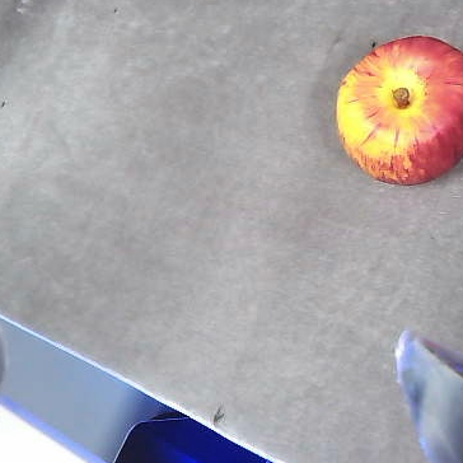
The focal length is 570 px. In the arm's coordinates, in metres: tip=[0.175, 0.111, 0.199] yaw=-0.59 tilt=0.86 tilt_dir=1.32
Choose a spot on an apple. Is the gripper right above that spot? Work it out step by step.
Apple: pixel (410, 110)
Going straight down, the gripper lands at: (334, 431)
Gap right in the image ≈ 0.059 m
Gap up in the image ≈ 0.140 m
Image right, in the arm's axes = (cos(yaw), sin(yaw)) = (cos(-0.59), sin(-0.59)) = (0.831, -0.556)
Image up, in the arm's axes = (-sin(yaw), cos(yaw)) = (0.556, 0.831)
Move = gap right × image right + gap up × image up = 0.059 × (0.831, -0.556) + 0.140 × (0.556, 0.831) = (0.127, 0.084) m
Goal = tip + move = (0.175, 0.111) + (0.127, 0.084) = (0.302, 0.195) m
Length of the move = √(0.127² + 0.084²) = 0.152 m
Lined up (within 0.02 m)? 0.152 ≥ 0.02, so no
